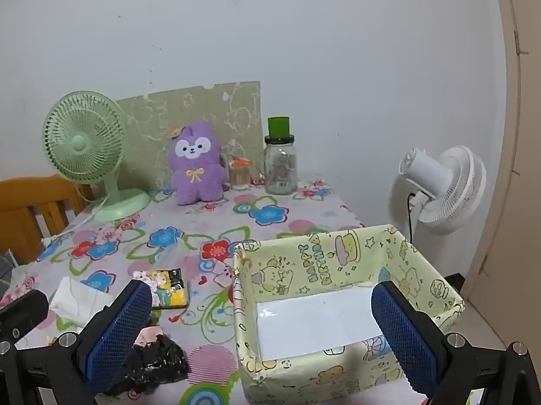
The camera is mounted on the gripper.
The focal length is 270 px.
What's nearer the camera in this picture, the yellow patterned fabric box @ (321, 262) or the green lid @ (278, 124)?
the yellow patterned fabric box
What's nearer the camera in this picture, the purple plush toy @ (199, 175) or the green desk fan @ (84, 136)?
the green desk fan
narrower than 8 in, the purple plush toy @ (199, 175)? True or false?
true
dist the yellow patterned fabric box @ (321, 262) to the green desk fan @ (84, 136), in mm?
517 mm
